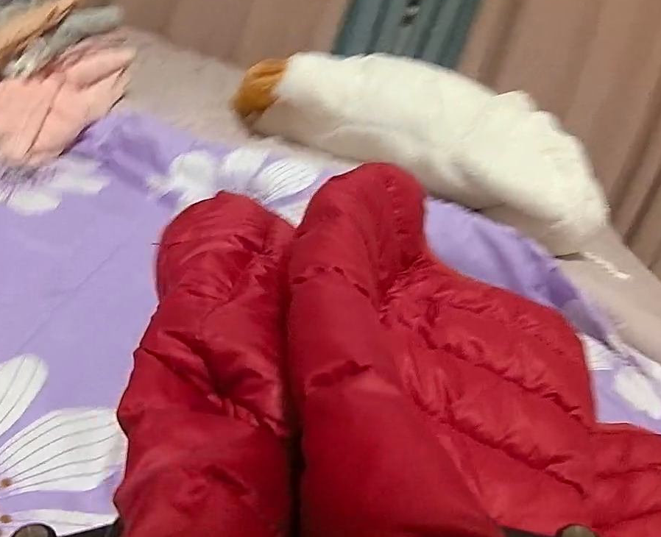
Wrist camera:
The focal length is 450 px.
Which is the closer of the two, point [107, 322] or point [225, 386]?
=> point [225, 386]
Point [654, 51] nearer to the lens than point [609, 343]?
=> no
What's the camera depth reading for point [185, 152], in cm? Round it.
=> ~58 centimeters
